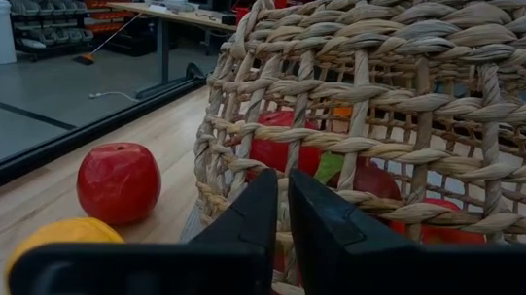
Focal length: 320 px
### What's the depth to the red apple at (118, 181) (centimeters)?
30.2 cm or so.

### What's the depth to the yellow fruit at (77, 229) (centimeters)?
21.0 cm or so.

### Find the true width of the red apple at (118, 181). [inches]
Best guess: 3.1 in.

